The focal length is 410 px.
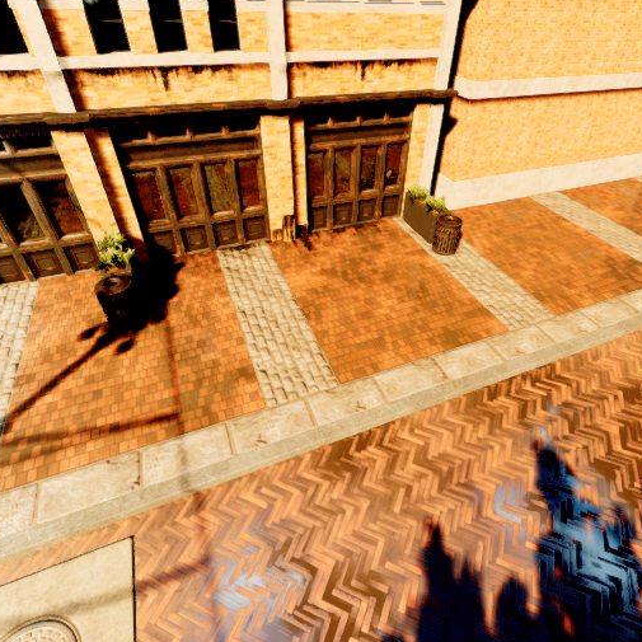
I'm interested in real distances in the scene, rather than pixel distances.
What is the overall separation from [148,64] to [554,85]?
33.6 feet

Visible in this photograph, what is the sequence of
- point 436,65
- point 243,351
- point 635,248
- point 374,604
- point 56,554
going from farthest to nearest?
point 635,248 → point 436,65 → point 243,351 → point 56,554 → point 374,604

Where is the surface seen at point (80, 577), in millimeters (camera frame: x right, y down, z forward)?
(-2793, 2995, 5205)

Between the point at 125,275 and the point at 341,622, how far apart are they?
6.78m

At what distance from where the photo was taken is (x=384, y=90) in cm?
909

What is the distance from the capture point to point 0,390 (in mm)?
7152

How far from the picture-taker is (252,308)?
8621 mm

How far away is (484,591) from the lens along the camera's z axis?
4906 mm

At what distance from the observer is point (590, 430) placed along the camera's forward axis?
21.1 feet

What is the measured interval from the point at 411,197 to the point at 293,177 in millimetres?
3259

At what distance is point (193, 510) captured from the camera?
18.9 ft

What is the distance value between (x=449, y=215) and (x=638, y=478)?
21.4 ft

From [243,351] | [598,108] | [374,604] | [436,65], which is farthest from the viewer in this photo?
[598,108]

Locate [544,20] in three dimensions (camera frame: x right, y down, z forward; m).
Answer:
(5.57, -7.47, 9.29)

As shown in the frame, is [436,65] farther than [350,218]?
No

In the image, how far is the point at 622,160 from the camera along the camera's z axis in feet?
43.5

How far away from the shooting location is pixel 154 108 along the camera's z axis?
773cm

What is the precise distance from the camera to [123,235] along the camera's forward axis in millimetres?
9311

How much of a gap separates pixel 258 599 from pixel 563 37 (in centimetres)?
1359

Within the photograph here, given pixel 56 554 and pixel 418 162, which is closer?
pixel 56 554

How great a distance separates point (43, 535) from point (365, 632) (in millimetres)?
4041

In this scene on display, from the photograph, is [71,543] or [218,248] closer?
[71,543]

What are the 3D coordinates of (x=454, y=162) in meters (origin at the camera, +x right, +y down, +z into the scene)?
(3.87, -4.60, 11.21)
